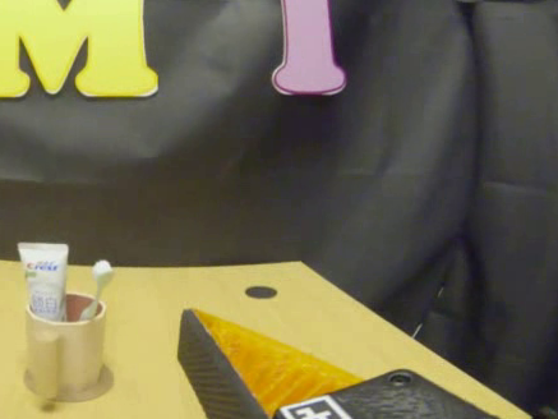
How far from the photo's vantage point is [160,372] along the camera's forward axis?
0.419 metres

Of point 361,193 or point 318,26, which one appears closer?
point 318,26

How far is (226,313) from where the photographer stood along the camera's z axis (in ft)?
1.937

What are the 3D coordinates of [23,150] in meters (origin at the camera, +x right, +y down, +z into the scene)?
(-0.446, -0.113, 0.612)

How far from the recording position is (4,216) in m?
0.621

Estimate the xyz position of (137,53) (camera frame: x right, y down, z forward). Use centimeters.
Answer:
(-24.1, -32.0, 65.4)

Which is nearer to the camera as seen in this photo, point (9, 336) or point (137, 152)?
point (9, 336)

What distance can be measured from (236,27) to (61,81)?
348 millimetres

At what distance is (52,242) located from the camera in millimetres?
670

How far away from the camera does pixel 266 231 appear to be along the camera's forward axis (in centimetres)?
79.9

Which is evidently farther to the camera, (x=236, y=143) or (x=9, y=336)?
(x=236, y=143)

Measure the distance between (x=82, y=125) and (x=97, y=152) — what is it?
2.46 inches

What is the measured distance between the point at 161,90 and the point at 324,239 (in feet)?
1.499

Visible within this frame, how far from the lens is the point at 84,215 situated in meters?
0.679

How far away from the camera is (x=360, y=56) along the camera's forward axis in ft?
2.474

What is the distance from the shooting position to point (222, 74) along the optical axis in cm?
69.1

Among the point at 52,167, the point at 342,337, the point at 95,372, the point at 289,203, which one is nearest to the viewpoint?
the point at 95,372

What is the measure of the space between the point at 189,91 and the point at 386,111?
1.310ft

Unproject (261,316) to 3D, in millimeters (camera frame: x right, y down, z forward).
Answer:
(-14, 176, 595)

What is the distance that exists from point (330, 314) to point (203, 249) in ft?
0.971

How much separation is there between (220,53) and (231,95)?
9.0 cm

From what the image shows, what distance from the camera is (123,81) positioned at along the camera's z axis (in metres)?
0.655

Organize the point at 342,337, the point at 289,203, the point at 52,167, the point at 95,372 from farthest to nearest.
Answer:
the point at 289,203 → the point at 52,167 → the point at 342,337 → the point at 95,372
